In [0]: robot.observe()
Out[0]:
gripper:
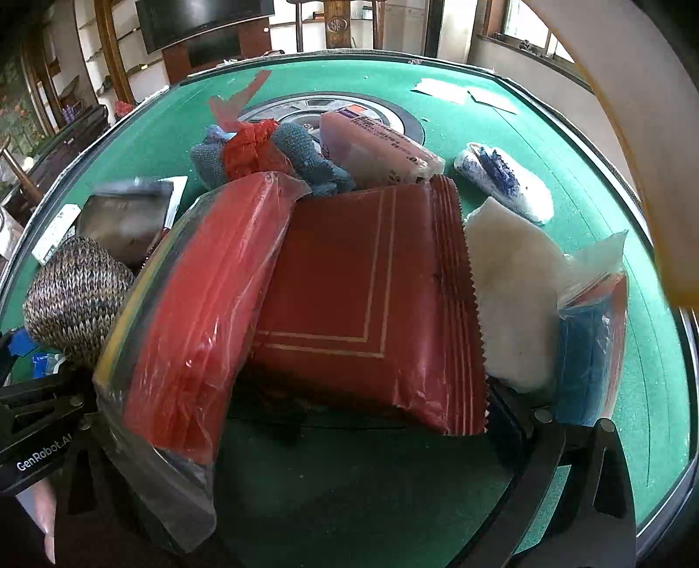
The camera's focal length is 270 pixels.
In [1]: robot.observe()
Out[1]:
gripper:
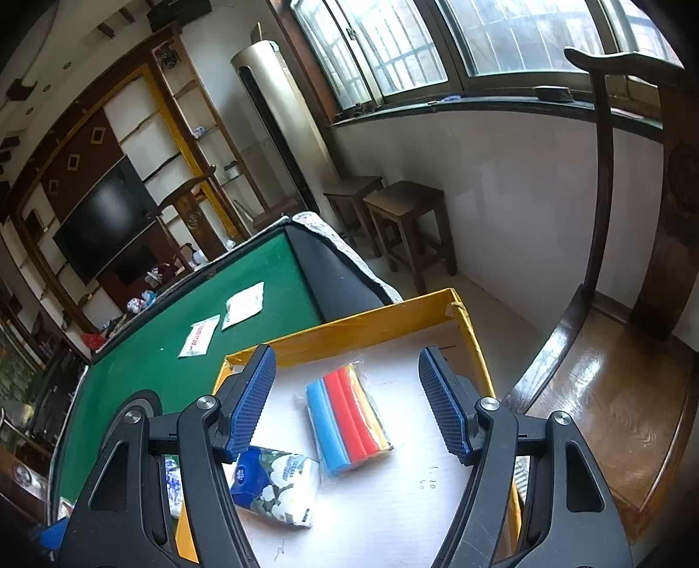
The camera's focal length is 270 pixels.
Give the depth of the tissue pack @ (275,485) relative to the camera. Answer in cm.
approx. 15.1cm
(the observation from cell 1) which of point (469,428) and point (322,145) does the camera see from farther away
point (322,145)
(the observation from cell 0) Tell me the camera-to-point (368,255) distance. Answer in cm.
approx. 7.5cm
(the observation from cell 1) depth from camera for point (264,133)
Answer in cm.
approx. 197.4cm
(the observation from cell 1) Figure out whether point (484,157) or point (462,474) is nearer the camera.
point (462,474)
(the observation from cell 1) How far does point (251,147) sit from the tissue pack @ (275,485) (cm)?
approx. 247.1cm
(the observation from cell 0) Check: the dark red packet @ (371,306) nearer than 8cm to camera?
yes
